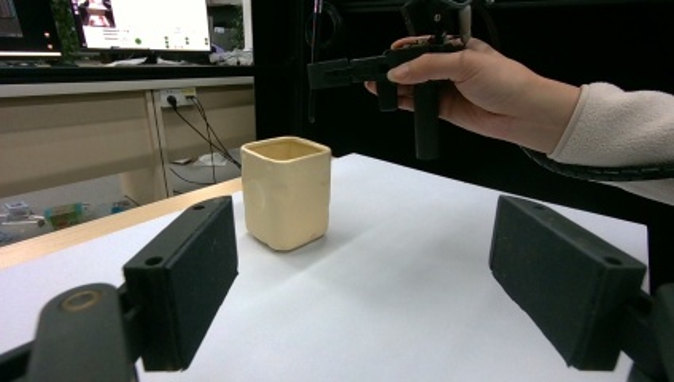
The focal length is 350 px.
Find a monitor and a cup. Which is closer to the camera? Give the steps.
Monitor: at (120, 26), depth ≈ 162.8 cm
Cup: at (271, 196), depth ≈ 35.4 cm
Compare the depths: 35.4 < 162.8
Closer: cup
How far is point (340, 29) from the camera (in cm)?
127.3
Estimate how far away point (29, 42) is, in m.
1.475
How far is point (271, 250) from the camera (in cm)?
38.7
